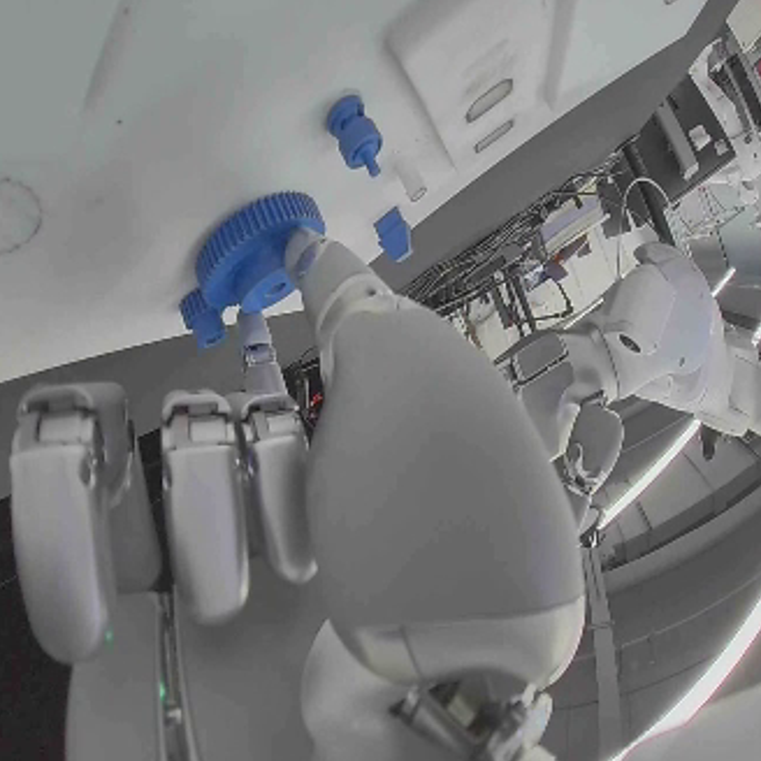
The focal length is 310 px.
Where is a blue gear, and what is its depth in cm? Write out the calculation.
Position in the image: (240, 263)
Endpoints: (202, 293), (320, 215)
Apparent size = √((320 - 202)² + (293 - 215)²) = 141 px
Physical size ≈ 5.6 cm
Distance = focal length × physical size / apparent size = 310 × 5.6 / 141 = 12.3 cm
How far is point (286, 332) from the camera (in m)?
0.356
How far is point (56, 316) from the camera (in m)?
0.091
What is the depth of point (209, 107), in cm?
6.6
